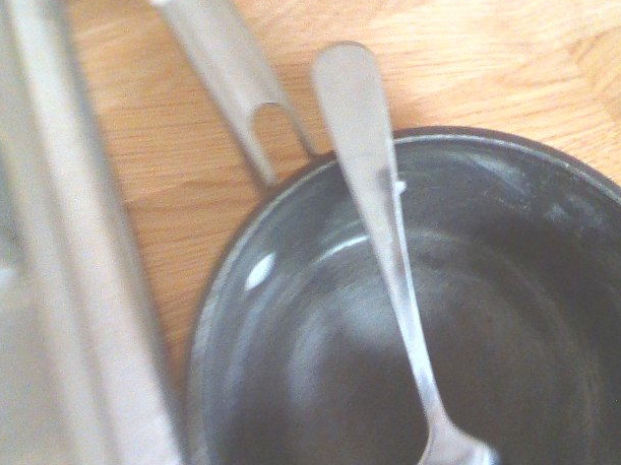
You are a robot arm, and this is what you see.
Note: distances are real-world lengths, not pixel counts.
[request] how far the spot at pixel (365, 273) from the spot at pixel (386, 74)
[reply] ~9.2 cm
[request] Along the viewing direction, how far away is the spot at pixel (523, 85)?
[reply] ~27.6 cm
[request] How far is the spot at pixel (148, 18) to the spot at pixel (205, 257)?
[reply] ~12.5 cm
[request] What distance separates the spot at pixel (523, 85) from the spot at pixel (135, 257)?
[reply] ~18.7 cm
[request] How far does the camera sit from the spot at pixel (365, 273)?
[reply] ~25.7 cm
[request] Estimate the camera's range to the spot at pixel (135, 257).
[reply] ~26.5 cm
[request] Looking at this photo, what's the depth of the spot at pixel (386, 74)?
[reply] ~27.8 cm
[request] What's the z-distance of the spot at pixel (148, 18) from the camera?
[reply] ~30.2 cm
